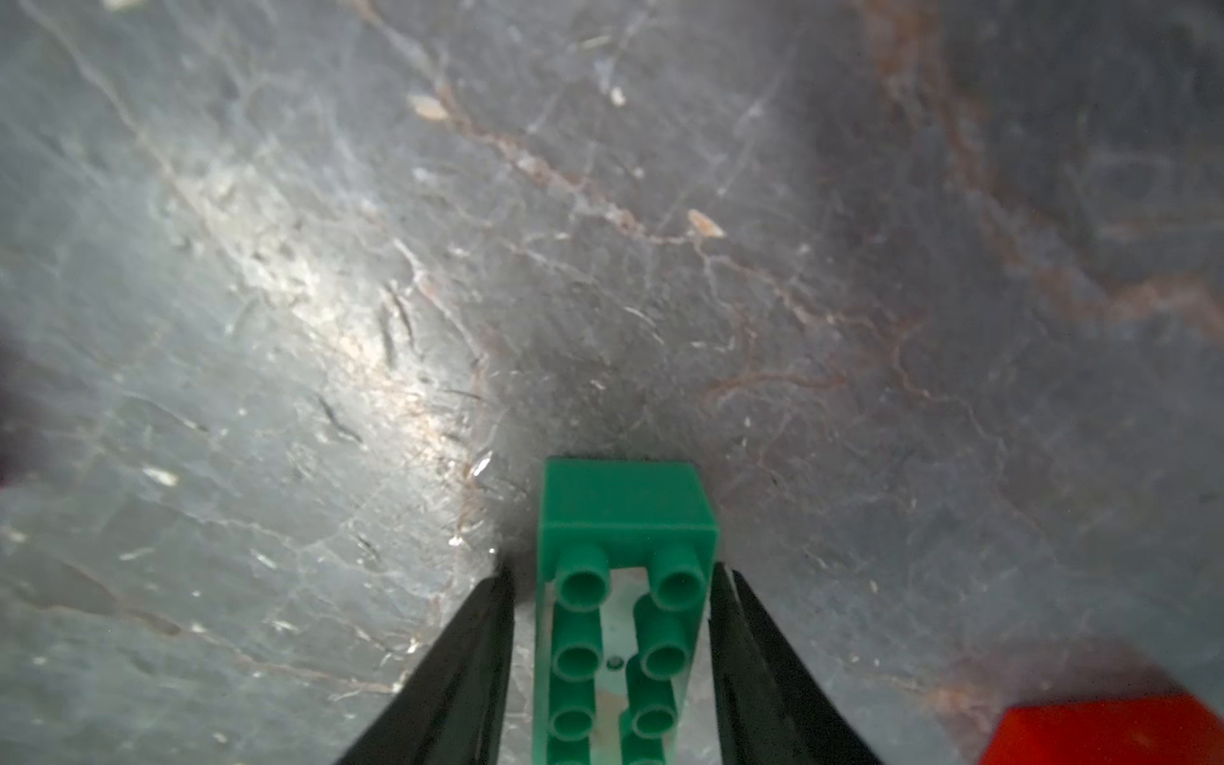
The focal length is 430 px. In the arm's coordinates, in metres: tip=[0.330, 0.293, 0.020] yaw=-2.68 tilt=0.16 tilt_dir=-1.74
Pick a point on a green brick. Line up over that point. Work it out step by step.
Green brick: pixel (622, 597)
Spot straight below the gripper: (606, 614)
Offset right in the image ≈ 0.001 m
Offset up in the image ≈ 0.016 m
Image right, in the arm's axes = (cos(yaw), sin(yaw)) = (cos(-2.68), sin(-2.68)) = (-0.895, -0.445)
Image up, in the arm's axes = (-sin(yaw), cos(yaw)) = (0.445, -0.895)
Move = offset right × image right + offset up × image up = 0.001 × (-0.895, -0.445) + 0.016 × (0.445, -0.895) = (0.006, -0.015) m
Goal = tip + move = (0.330, 0.293) + (0.006, -0.015) = (0.336, 0.278) m
Length of the move = √(0.006² + (-0.015)²) = 0.016 m
Lined up before moving (within 0.02 m)? 0.016 < 0.02, so yes
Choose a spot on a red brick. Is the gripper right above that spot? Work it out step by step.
Red brick: pixel (1100, 732)
Spot straight below the gripper: (606, 614)
Offset right in the image ≈ 0.145 m
Offset up in the image ≈ -0.056 m
Image right, in the arm's axes = (cos(yaw), sin(yaw)) = (cos(-2.68), sin(-2.68)) = (-0.895, -0.445)
Image up, in the arm's axes = (-sin(yaw), cos(yaw)) = (0.445, -0.895)
Move = offset right × image right + offset up × image up = 0.145 × (-0.895, -0.445) + (-0.056) × (0.445, -0.895) = (-0.155, -0.014) m
Goal = tip + move = (0.330, 0.293) + (-0.155, -0.014) = (0.175, 0.279) m
Length of the move = √((-0.155)² + (-0.014)²) = 0.156 m
Lined up (within 0.02 m)? 0.156 ≥ 0.02, so no
